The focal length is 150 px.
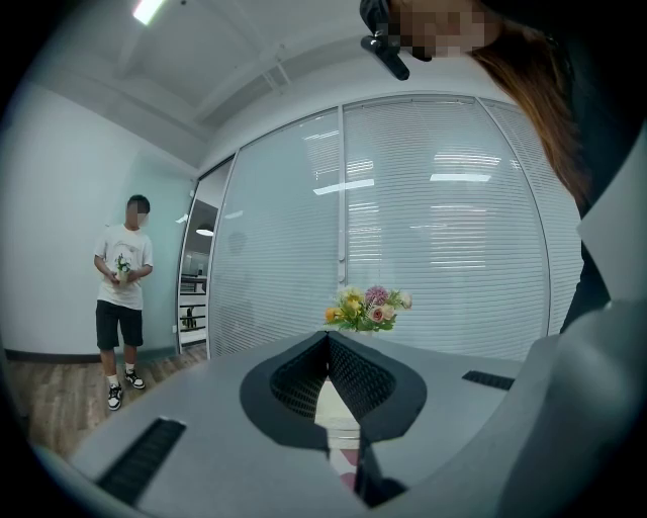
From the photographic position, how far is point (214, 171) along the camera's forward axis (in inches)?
58.71

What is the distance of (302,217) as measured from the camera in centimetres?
82.4

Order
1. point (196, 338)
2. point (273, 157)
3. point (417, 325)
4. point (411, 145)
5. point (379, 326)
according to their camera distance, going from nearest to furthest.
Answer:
point (379, 326), point (417, 325), point (411, 145), point (273, 157), point (196, 338)

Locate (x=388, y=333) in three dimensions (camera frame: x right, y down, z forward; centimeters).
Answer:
(27.0, 31.3, 58.0)

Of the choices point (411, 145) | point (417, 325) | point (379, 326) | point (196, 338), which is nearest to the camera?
point (379, 326)

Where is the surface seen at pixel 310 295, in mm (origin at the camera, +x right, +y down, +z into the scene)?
(-67, 180, 735)

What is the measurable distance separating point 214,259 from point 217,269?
0.102 meters

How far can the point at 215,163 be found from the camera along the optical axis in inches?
54.70

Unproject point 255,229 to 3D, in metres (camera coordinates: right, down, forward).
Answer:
(-0.458, -0.200, 0.949)

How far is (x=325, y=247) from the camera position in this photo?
748 mm

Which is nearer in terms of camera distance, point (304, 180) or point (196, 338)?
point (304, 180)

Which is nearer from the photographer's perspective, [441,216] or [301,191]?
[441,216]

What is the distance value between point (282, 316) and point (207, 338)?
0.839 meters

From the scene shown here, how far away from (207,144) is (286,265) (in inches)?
95.66

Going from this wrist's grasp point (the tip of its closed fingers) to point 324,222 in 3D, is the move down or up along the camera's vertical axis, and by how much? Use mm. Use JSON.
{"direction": "up", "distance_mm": 245}

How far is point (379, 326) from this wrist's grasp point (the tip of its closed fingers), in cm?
37.0

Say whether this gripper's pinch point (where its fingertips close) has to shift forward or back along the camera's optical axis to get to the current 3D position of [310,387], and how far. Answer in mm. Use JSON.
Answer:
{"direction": "back", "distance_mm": 29}

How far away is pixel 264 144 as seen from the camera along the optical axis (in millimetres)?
1109

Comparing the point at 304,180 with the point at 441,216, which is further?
the point at 304,180

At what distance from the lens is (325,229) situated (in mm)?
763

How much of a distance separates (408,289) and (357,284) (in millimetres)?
219

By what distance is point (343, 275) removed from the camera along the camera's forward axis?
2.219 ft

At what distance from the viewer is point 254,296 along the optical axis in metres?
0.866

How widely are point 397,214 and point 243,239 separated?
0.960m

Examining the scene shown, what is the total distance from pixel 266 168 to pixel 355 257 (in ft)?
3.156

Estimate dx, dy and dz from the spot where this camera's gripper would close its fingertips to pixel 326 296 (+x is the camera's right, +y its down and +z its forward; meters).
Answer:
(-0.001, 0.124, 0.595)

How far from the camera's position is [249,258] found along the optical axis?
3.049ft
